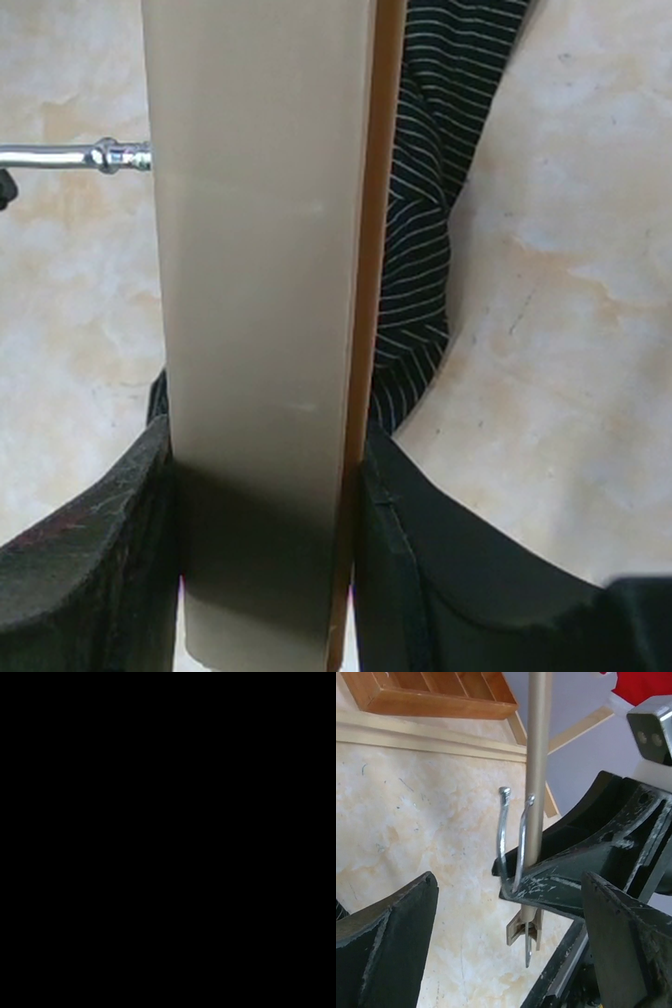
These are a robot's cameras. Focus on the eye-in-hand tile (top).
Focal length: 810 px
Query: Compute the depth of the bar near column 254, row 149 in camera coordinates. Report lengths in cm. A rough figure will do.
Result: 9 cm
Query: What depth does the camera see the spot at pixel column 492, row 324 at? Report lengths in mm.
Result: 293 mm
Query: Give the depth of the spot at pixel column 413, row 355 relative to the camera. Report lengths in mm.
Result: 289 mm
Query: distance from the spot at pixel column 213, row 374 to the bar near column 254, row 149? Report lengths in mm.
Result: 32 mm
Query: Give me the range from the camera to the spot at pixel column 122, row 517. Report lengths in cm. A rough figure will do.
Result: 9 cm
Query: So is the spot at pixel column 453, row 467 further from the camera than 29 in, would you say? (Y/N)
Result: N
